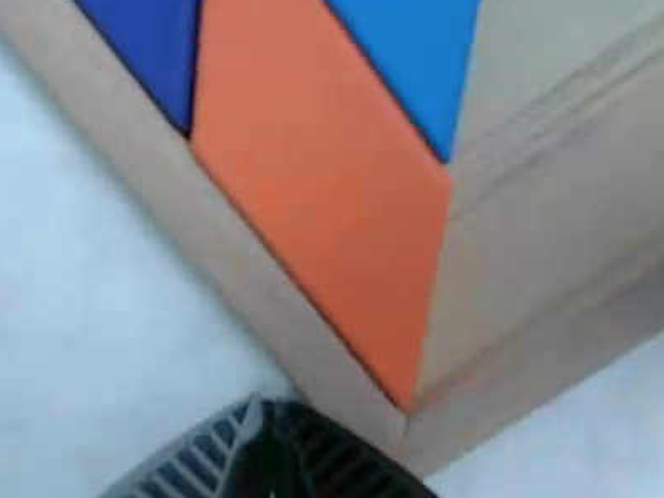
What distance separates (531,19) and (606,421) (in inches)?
2.64

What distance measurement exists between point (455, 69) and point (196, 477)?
0.07 meters

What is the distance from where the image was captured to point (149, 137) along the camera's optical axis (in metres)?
0.12

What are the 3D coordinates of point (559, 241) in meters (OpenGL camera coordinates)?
(0.037, 0.001, -0.123)

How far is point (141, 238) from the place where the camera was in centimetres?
12.2

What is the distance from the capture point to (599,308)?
125mm

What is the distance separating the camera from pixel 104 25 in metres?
0.11

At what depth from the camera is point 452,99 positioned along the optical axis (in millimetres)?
116

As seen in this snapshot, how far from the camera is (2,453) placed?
0.427 ft

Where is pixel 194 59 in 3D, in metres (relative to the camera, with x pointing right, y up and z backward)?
(-0.021, 0.028, -0.114)

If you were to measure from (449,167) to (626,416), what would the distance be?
52 millimetres

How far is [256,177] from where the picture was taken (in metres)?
0.12

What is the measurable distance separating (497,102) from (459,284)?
0.03 m

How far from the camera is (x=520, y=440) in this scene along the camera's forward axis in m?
0.13

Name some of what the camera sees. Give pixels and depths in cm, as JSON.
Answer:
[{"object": "orange parallelogram", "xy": [318, 169], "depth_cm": 11.8}]
